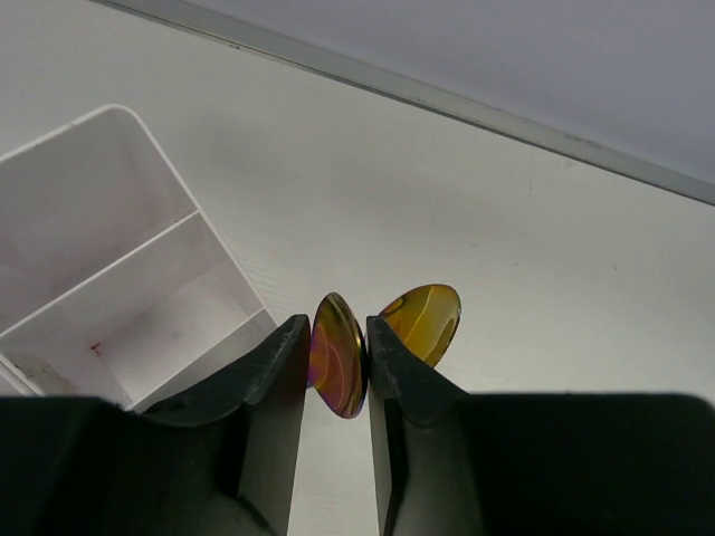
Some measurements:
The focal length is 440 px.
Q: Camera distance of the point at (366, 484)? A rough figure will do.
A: 29 centimeters
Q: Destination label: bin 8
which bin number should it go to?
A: bin 8
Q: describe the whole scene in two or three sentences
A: Two dark gripper fingers reach in from the bottom over a pale surface, with a shiny oval piece in pink and gold tones between their tips and another golden oval just to the right. A white container with dividers sits at the left. A grey strip runs diagonally across the top.
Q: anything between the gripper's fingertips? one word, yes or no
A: Yes
